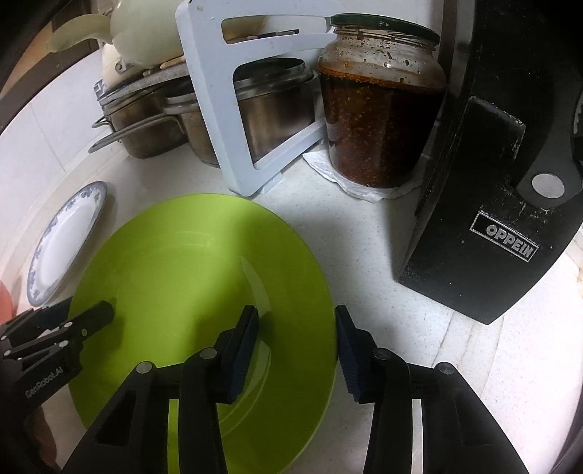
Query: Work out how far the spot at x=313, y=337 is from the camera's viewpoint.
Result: Roughly 0.105 meters
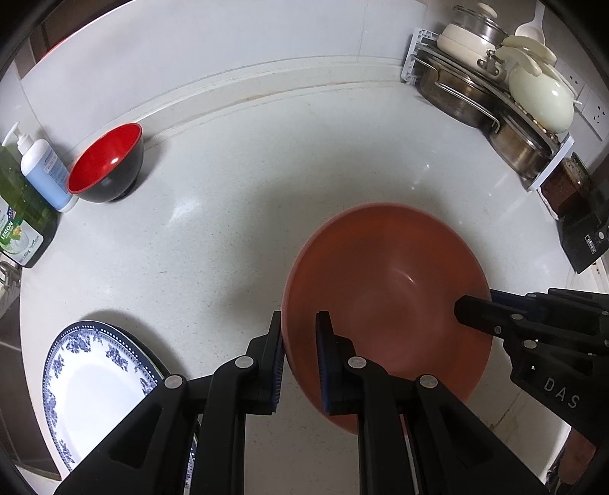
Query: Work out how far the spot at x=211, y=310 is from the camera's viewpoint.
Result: Roughly 0.183 meters
